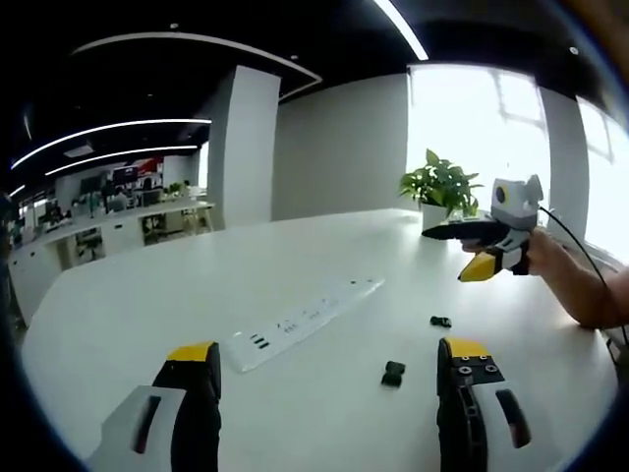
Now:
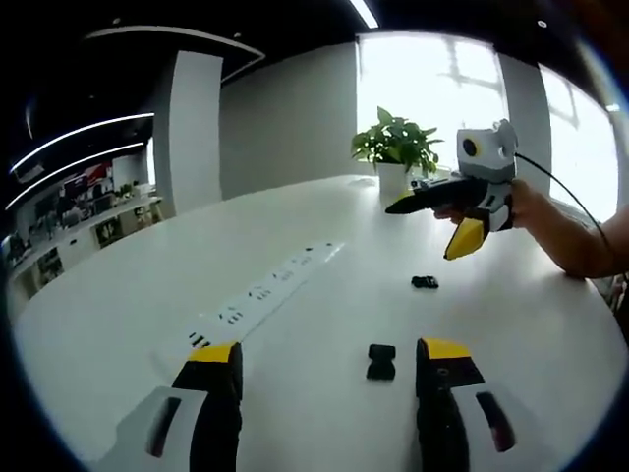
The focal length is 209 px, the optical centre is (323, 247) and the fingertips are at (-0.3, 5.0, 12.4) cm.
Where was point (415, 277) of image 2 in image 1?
[433, 317]
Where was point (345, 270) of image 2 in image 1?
[374, 308]
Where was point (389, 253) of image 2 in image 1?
[419, 292]
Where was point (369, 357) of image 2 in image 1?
[385, 370]
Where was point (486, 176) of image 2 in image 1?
[510, 222]
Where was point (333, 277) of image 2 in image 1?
[361, 315]
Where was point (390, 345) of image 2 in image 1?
[402, 363]
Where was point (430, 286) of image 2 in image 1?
[445, 325]
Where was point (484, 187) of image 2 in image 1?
[506, 231]
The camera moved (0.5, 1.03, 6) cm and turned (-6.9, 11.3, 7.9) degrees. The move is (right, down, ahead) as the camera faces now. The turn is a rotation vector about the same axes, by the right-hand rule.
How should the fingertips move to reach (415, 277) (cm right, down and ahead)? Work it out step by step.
Same point in image 1: (433, 317)
Lens distortion: too large to triangulate
Depth ~ 21.9 cm
Right of the camera ~ 10.3 cm
Down from the camera ~ 3.5 cm
From the fingertips = (right, down, depth) - fingertips = (10.3, 3.5, 21.9) - (-0.3, 5.0, 12.4) = (10.6, -1.5, 9.5) cm
Between the fingers? no
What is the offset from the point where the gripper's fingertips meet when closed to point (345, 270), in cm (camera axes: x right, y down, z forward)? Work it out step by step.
Same point in image 1: (374, 308)
Lens distortion: small
With the camera's turn undone = (374, 308) rotated by (6.9, -11.3, -7.9) degrees = (337, 276)
Shift in x = 337 - 345 = -8 px, too small to triangulate
Depth ~ 25.0 cm
Right of the camera ~ 2.6 cm
Down from the camera ~ 2.9 cm
From the fingertips = (right, down, depth) - fingertips = (2.6, 2.9, 25.0) - (-0.3, 5.0, 12.4) = (2.9, -2.1, 12.6) cm
Between the fingers? no
